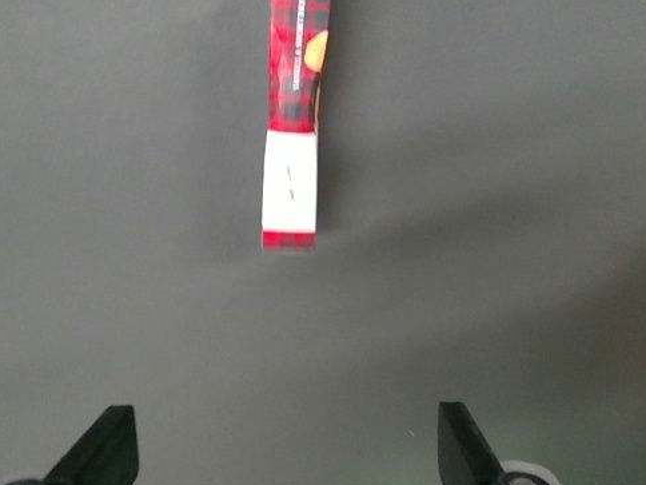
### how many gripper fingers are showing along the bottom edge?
Two gripper fingers are showing.

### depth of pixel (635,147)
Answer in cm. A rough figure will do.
49 cm

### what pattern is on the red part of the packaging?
It has a red and black plaid pattern.

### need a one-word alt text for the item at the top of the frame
box

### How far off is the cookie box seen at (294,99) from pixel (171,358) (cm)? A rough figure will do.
32 cm

